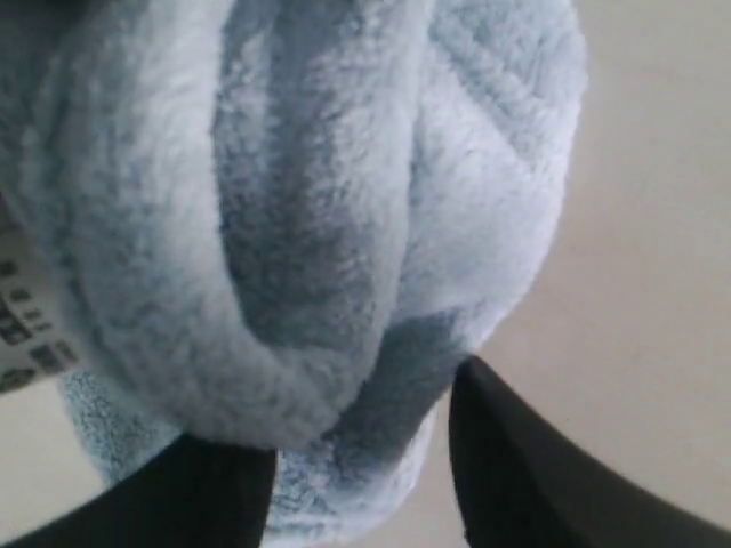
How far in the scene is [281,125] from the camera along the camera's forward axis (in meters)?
0.083

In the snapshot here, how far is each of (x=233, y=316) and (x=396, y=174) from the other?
1.33 inches

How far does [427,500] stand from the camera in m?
0.149

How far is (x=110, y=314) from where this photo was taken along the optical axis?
77 mm

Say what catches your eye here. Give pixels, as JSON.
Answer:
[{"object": "white label", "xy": [23, 331]}]

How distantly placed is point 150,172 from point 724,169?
0.106 m

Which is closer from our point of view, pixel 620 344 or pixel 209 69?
pixel 209 69

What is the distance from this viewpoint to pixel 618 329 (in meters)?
0.124

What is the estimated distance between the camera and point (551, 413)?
0.436 feet

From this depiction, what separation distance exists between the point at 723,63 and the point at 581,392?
0.074m

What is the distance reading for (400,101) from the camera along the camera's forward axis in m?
0.087

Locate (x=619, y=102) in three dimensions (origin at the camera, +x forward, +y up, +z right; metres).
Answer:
(0.117, 0.030, 0.052)

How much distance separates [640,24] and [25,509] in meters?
0.257

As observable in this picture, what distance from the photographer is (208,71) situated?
0.253 ft

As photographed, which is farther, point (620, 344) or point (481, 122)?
point (620, 344)

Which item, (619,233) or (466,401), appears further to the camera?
(619,233)

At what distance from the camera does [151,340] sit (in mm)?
78

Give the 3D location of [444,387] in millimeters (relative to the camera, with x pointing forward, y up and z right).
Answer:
(109, -27, 16)
